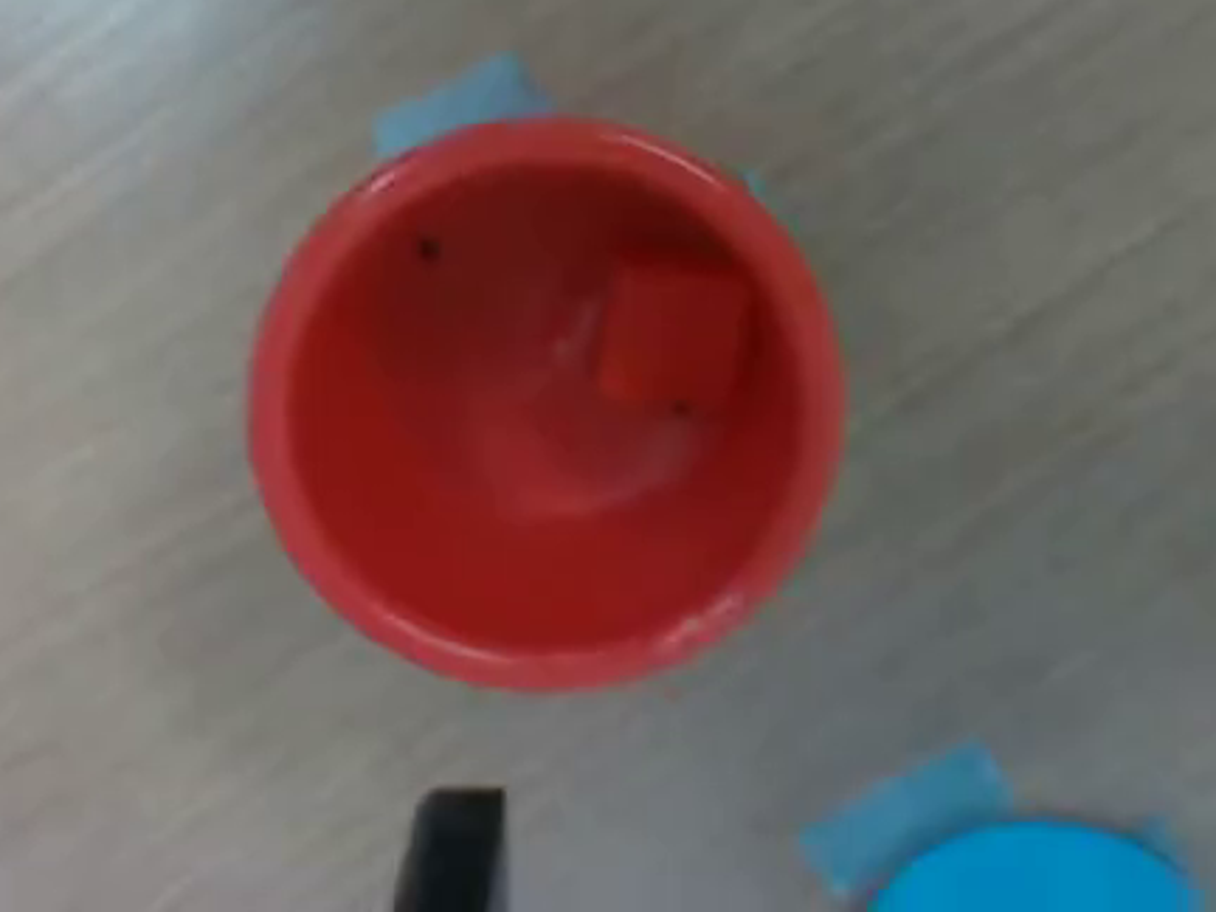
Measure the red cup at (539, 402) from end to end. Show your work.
Physical span: about 9.5 cm
Opposite edges: (251, 402), (843, 402)
Span in the image = 843 - 251 = 592 px
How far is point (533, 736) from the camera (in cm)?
36.6
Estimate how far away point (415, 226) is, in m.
0.335
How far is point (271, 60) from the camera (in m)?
0.337
